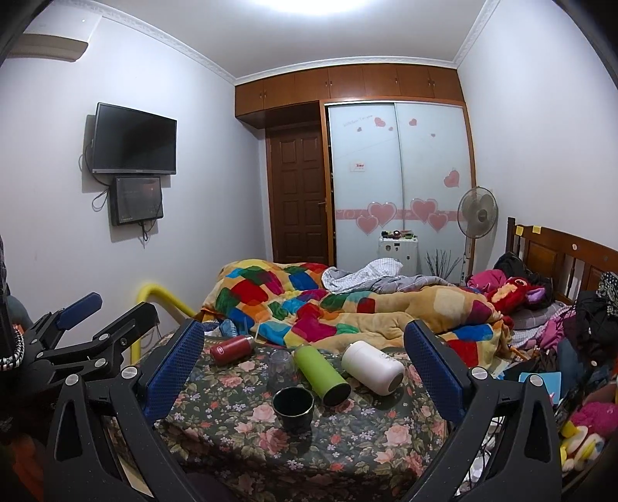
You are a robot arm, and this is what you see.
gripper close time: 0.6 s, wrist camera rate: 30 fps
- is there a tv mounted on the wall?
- yes, there's a tv up on the left wall.
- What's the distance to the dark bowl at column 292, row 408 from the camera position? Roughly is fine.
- ~0.4 m.
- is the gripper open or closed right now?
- it's open
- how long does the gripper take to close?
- 0.6 s
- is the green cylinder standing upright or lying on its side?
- the green cylinder is lying on its side.
